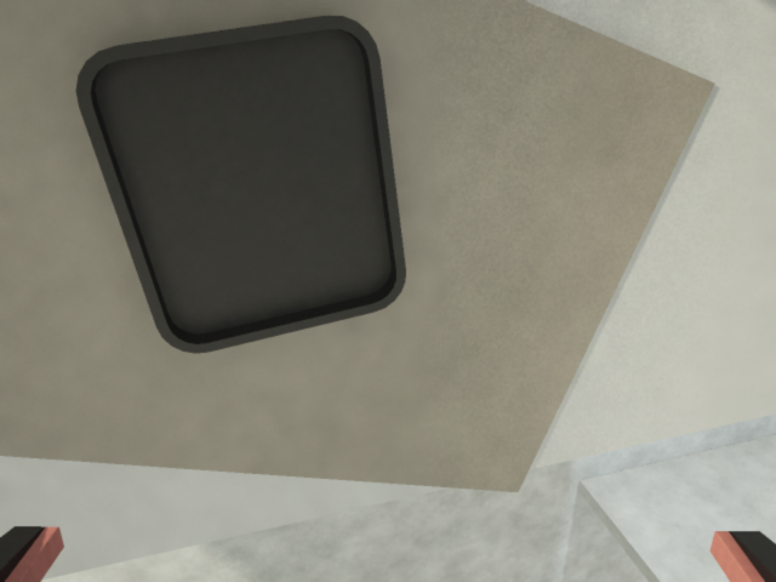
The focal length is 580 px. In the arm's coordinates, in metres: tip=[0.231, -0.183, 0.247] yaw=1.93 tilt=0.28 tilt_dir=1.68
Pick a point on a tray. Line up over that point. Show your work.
Tray: pixel (250, 177)
Going straight down, the gripper lands at: (278, 212)
Error right in the picture ~ -0.011 m
Error up in the picture ~ 0.017 m
Picture right, in the arm's axes = (cos(yaw), sin(yaw)) = (cos(1.93), sin(1.93)) = (-0.352, 0.936)
Picture up, in the arm's axes = (-sin(yaw), cos(yaw)) = (-0.936, -0.352)
Move = error right * picture right + error up * picture up = -0.011 * (-0.352, 0.936) + 0.017 * (-0.936, -0.352) = (-0.012, -0.016) m
New position = tip + move = (0.231, -0.183) + (-0.012, -0.016) = (0.219, -0.199) m
Length of the move = sqrt((-0.012)**2 + (-0.016)**2) = 0.02000 m
Lined up before the move (within 0.02 m)? 0.02000 >= 0.02, so no
